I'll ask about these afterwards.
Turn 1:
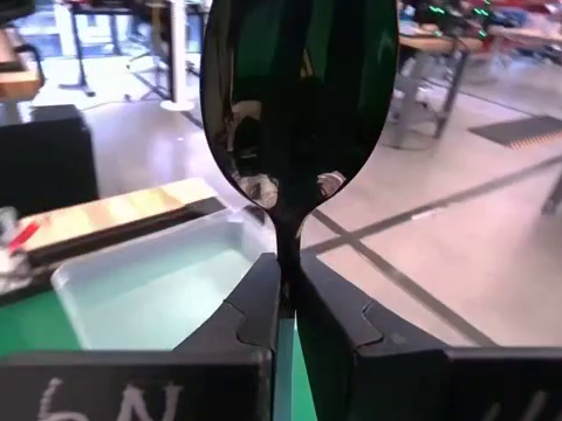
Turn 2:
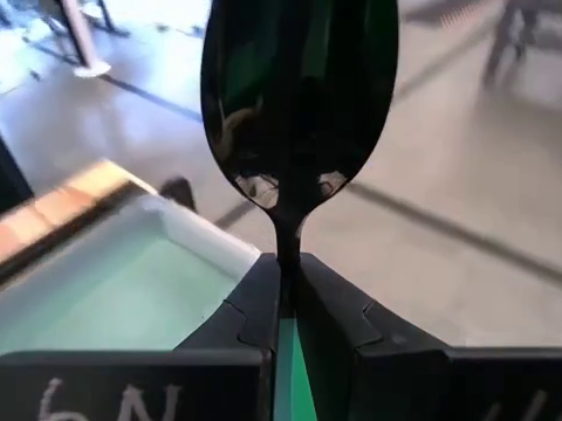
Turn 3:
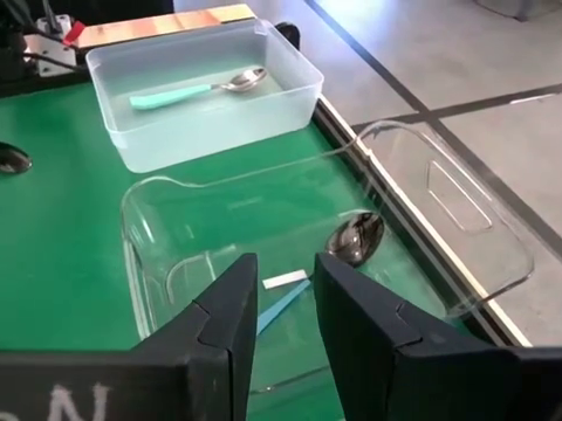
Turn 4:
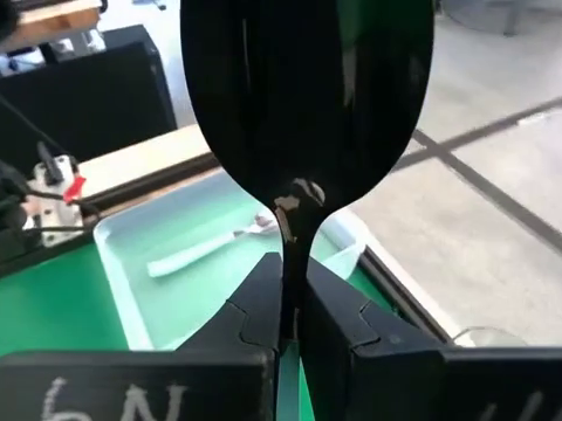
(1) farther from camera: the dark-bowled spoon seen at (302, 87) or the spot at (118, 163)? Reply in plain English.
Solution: From the camera's viewpoint, the farther of the dark-bowled spoon seen at (302, 87) and the spot at (118, 163) is the spot at (118, 163).
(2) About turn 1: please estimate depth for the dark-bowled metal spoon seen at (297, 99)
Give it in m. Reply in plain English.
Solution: The picture puts the dark-bowled metal spoon seen at (297, 99) at a depth of 0.09 meters.
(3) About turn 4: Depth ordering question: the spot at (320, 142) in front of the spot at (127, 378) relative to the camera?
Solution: no
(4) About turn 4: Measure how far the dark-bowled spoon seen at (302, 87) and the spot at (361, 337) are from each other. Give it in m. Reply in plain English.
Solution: The segment joining the dark-bowled spoon seen at (302, 87) and the spot at (361, 337) has a length of 0.05 meters.
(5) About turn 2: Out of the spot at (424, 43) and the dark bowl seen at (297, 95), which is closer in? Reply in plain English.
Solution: Of the spot at (424, 43) and the dark bowl seen at (297, 95), the lower depth value goes to the dark bowl seen at (297, 95).
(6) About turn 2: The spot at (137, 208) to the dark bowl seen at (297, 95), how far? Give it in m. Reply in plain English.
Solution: The distance separating the spot at (137, 208) and the dark bowl seen at (297, 95) is roughly 0.42 meters.
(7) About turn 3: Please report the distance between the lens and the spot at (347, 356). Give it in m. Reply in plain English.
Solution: The spot at (347, 356) appears at a camera distance of 0.08 meters.
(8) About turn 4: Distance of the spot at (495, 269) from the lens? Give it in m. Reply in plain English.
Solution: The camera is separated from the spot at (495, 269) by 1.38 meters.
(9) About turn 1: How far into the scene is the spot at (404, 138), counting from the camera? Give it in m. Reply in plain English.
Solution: The distance between the lens and the spot at (404, 138) is 3.28 meters.
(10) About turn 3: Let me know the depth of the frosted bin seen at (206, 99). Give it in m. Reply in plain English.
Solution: From the lens, the frosted bin seen at (206, 99) is about 0.52 meters away.
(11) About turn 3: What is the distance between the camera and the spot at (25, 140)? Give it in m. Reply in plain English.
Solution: In camera coordinates, the spot at (25, 140) has a depth of 0.45 meters.
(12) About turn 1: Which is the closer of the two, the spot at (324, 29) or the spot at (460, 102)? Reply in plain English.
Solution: The spot at (324, 29) and the spot at (460, 102) differ in depth, and the closer of them is the spot at (324, 29).
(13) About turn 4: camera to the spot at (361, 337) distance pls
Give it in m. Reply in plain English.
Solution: From the lens, the spot at (361, 337) is about 0.06 meters away.
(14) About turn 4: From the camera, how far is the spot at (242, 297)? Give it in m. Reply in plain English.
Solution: The camera is separated from the spot at (242, 297) by 0.08 meters.
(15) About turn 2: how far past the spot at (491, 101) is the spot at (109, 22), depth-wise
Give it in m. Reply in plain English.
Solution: Taking the spot at (491, 101) as the reference, the spot at (109, 22) is farther away by 1.20 meters.
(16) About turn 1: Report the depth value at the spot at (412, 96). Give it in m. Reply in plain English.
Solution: The distance from the camera to the spot at (412, 96) comes out to 3.15 meters.
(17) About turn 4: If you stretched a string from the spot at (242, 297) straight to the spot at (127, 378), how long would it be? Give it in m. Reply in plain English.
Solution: In the real scene, the spot at (242, 297) and the spot at (127, 378) are separated by 0.04 meters, point to point.
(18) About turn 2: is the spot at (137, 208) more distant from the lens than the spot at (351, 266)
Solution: no
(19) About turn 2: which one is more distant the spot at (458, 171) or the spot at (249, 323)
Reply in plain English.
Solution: Of the spot at (458, 171) and the spot at (249, 323), the one with the larger depth is the spot at (458, 171).
